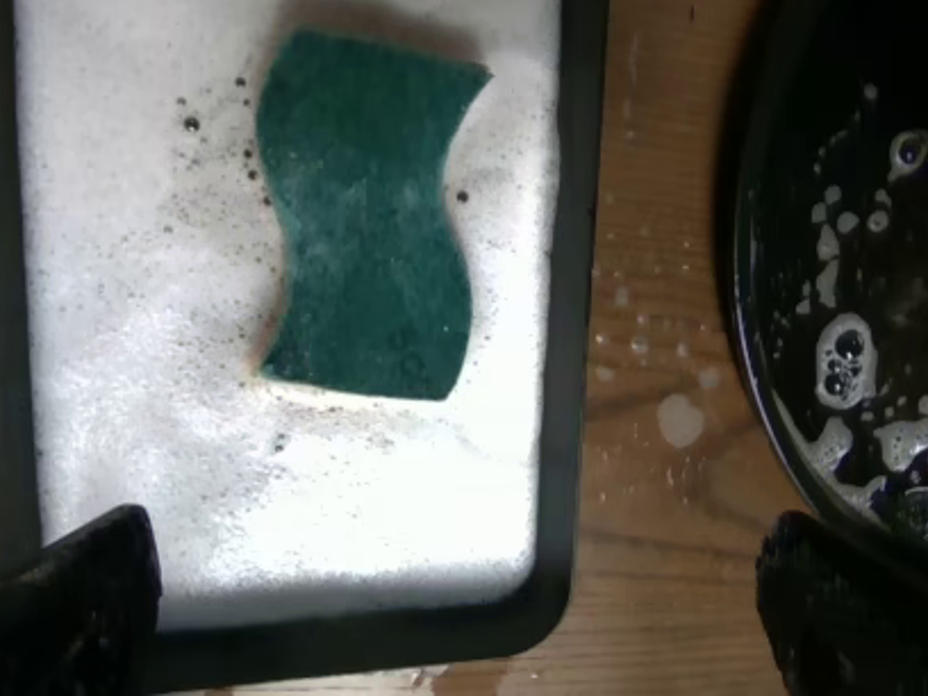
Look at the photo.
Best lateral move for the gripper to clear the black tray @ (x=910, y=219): left.
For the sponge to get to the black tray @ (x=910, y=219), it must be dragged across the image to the right.
